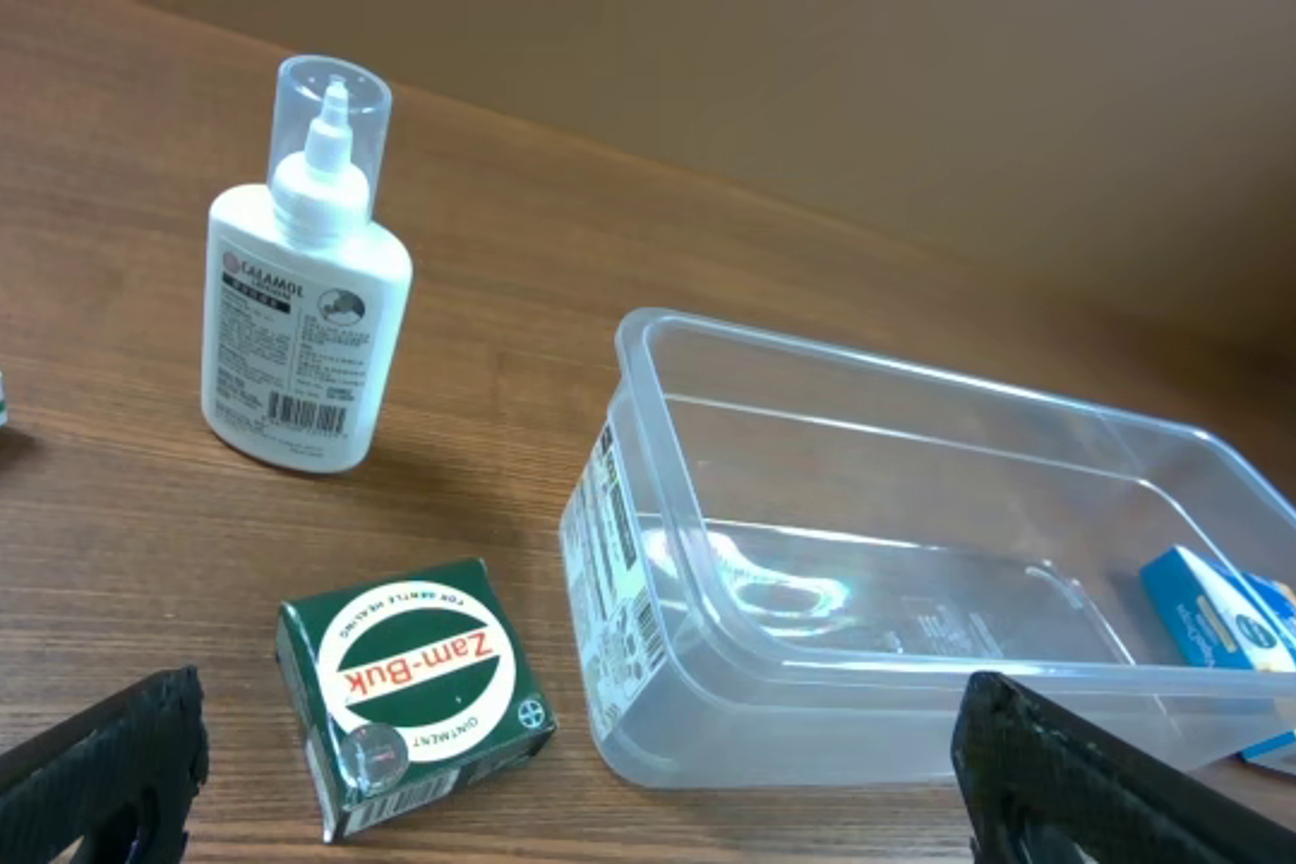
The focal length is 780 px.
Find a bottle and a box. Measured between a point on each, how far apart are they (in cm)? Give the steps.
Bottle: pixel (308, 267), depth ~ 22.5 cm
Box: pixel (426, 716), depth ~ 21.0 cm
Difference across the image ~ 13.0 cm
Depth difference = 22.5 - 21.0 = 1.5 cm
Straight-line distance = sqrt(difference across the image**2 + depth difference**2) = sqrt(13.0**2 + 1.5**2) = 13.1 cm
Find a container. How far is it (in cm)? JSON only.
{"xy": [867, 526], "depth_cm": 36.3}
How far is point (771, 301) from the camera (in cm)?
51.4
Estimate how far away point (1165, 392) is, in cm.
65.2
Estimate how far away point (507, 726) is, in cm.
21.7
